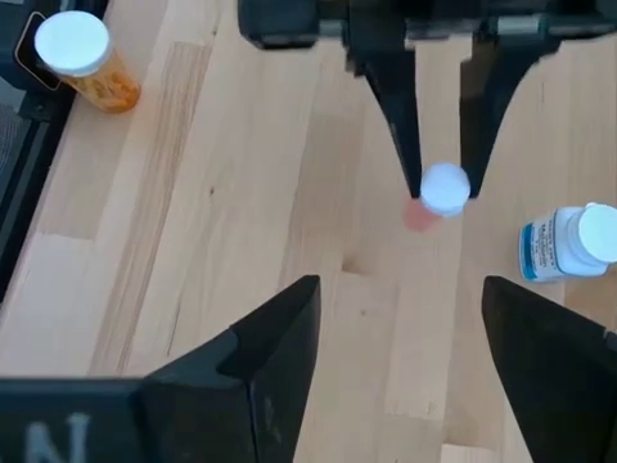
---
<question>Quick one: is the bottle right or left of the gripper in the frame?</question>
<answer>Right</answer>
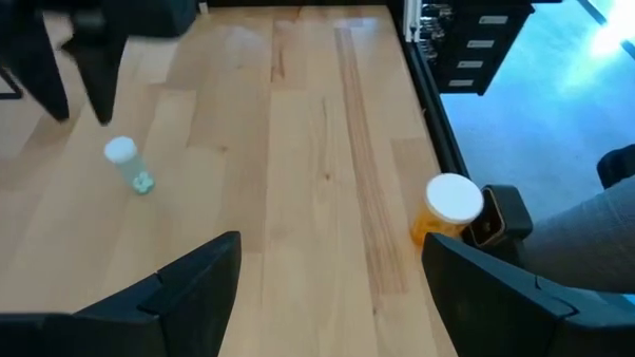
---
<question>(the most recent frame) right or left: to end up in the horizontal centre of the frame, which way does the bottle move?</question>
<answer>Right</answer>
